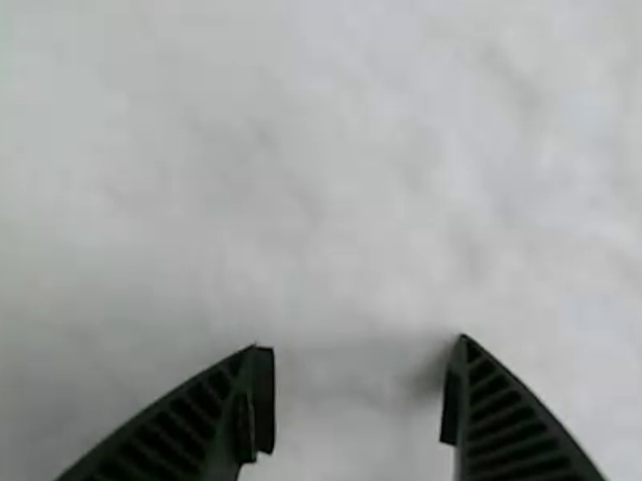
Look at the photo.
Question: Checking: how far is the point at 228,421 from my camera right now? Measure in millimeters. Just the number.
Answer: 116

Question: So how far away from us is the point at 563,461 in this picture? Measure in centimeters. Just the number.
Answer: 10

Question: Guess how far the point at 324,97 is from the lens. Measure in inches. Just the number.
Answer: 6

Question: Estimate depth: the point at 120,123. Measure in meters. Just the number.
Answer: 0.15

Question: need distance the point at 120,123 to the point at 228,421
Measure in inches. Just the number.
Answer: 3

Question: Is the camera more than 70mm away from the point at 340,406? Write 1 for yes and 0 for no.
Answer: 1

